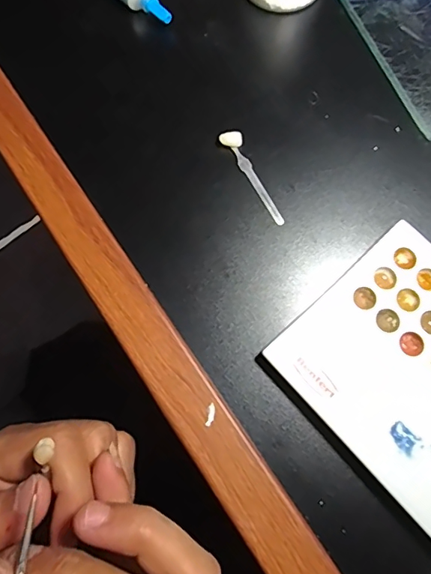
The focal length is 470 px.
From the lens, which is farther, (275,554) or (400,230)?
(400,230)

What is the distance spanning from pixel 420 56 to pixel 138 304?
0.666ft

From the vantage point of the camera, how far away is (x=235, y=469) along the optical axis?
204 millimetres

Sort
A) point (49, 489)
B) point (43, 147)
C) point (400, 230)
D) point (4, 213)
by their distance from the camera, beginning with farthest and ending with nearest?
point (4, 213) → point (43, 147) → point (400, 230) → point (49, 489)

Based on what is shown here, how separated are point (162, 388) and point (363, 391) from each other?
8.6cm

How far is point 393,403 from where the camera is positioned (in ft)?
0.657

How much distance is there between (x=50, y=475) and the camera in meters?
0.196

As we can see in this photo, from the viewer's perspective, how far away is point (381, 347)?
206mm

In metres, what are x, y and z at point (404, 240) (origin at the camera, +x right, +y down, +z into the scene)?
(0.088, -0.022, 0.217)

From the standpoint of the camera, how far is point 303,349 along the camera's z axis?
0.207 m

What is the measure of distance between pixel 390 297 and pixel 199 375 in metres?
0.092

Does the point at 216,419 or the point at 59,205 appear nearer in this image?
the point at 216,419

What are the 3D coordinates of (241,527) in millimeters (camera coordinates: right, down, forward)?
(11, 96, 199)

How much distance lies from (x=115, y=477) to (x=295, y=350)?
0.297 ft

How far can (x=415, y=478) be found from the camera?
0.193 m

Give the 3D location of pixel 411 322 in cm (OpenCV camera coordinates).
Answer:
(8.6, 1.5, 20.8)

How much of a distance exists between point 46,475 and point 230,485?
74 millimetres

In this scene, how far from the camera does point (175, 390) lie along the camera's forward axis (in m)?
0.212

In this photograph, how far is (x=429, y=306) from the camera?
8.23 inches

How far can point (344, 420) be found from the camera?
0.200 metres

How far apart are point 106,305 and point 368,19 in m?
0.214

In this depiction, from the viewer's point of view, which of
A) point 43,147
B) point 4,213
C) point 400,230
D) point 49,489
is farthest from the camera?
point 4,213

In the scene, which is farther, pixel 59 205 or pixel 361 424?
pixel 59 205
